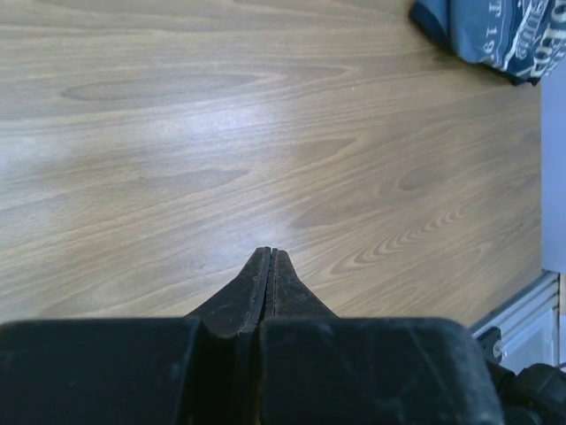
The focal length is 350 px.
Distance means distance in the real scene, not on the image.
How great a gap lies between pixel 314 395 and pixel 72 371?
0.021 m

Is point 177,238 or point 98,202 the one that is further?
point 177,238

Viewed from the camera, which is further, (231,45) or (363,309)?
(363,309)

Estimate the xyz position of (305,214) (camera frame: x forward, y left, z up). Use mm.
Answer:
(356, -21, 3)

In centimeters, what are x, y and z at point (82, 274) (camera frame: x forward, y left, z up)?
(25.8, 15.2, -4.2)

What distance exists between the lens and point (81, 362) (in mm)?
31

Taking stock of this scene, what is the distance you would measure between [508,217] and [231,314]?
62.3 cm

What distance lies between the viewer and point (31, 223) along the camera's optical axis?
0.780 feet

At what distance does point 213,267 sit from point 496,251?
47.8 centimetres

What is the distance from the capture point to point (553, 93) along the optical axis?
1.916ft

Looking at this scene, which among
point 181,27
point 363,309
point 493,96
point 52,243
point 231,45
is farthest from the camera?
point 493,96

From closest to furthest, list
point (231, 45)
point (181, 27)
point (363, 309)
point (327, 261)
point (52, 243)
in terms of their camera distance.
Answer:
point (52, 243), point (181, 27), point (231, 45), point (327, 261), point (363, 309)

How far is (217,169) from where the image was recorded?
303 millimetres

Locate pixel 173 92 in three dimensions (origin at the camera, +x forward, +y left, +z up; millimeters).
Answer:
(277, 90, 100)

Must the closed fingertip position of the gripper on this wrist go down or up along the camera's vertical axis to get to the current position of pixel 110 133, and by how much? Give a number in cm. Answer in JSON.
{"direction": "up", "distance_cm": 7.9}

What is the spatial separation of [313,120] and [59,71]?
0.216m

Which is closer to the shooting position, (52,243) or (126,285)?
(52,243)

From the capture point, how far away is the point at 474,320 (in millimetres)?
549

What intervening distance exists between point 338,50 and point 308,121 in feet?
0.275

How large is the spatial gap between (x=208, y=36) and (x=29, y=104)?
0.466 feet

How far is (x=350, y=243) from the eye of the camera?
1.288ft

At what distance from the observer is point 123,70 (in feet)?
0.842

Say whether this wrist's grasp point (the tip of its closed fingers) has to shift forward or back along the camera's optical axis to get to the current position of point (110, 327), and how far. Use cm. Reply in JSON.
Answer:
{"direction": "back", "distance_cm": 11.6}

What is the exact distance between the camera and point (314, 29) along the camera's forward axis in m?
0.338

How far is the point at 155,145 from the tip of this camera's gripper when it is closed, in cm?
17.4

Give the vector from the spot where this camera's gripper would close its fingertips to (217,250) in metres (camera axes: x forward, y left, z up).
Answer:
(0.161, 0.055, -0.013)

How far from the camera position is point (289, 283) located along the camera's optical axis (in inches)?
3.93
